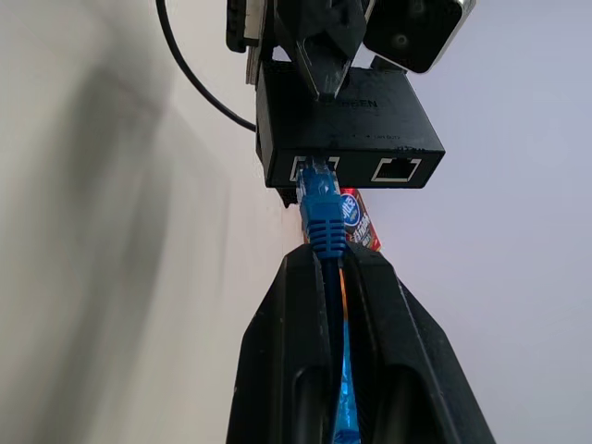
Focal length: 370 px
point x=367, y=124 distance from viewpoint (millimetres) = 126
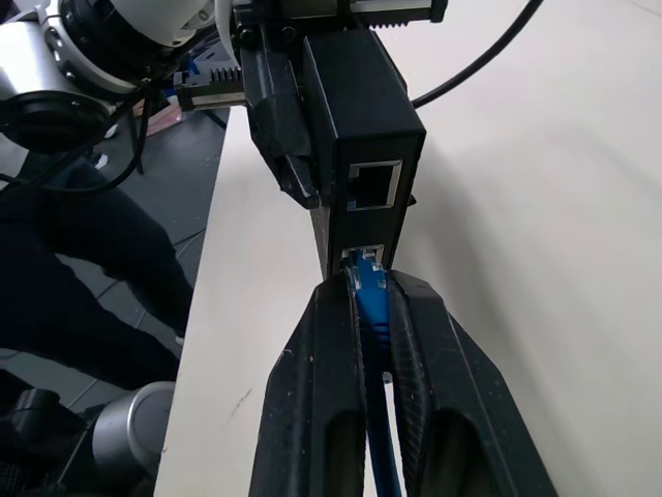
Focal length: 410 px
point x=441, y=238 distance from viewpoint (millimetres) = 226
